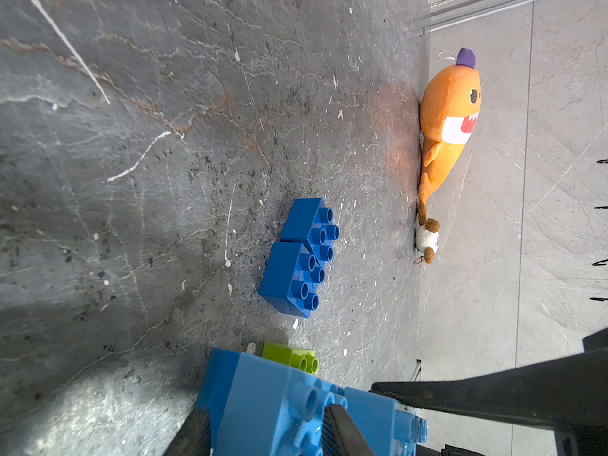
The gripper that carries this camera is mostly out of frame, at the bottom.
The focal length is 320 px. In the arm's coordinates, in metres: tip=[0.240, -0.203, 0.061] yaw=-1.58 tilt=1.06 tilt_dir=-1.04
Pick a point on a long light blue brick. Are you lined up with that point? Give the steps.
Long light blue brick: pixel (257, 435)
Spot straight below the gripper: (266, 428)
Error right in the picture ≈ -0.006 m
Error up in the picture ≈ 0.001 m
Picture right, in the arm's axes = (cos(yaw), sin(yaw)) = (cos(-1.58), sin(-1.58)) = (-0.009, -1.000)
Picture up, in the arm's axes = (-sin(yaw), cos(yaw)) = (1.000, -0.009)
Move = error right × picture right + error up × picture up = -0.006 × (-0.009, -1.000) + 0.001 × (1.000, -0.009) = (0.001, 0.006) m
New position = tip + move = (0.240, -0.203) + (0.001, 0.006) = (0.241, -0.197) m
Distance to move = √(0.001² + 0.006²) = 0.006 m
Lined up (within 0.02 m)? 0.006 < 0.02, so yes
